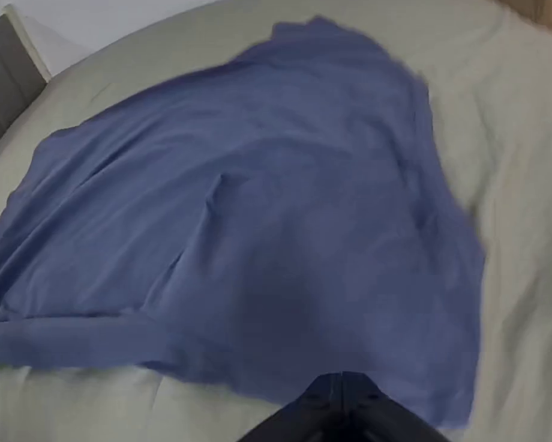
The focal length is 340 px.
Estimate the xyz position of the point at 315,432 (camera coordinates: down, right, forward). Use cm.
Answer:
(5.2, 0.8, 7.3)

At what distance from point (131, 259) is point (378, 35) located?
0.461 meters

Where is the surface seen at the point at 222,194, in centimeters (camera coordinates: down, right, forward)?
(-2.4, -4.8, 30.4)

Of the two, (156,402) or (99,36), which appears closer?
(156,402)

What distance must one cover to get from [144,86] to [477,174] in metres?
0.572

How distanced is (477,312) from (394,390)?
0.072 m

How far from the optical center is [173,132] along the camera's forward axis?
0.406 metres

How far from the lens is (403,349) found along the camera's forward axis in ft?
0.582

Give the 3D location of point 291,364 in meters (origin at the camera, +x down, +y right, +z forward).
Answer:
(0.086, 0.007, 0.193)

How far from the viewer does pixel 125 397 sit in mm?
216

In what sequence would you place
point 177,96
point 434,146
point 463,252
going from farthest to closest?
1. point 177,96
2. point 434,146
3. point 463,252

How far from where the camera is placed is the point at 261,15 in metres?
0.679

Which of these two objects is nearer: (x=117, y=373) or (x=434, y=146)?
(x=117, y=373)

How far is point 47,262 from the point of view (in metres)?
0.348

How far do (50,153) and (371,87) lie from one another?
0.552 metres

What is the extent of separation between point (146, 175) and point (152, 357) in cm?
21.5

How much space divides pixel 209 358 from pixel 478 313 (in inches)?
6.88

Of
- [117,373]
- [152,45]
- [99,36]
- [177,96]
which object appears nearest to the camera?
[117,373]

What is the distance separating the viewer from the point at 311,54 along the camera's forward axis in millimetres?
434

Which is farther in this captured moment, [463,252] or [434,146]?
[434,146]

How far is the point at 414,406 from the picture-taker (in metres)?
0.155

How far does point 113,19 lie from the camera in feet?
3.328

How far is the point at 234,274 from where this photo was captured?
0.245m
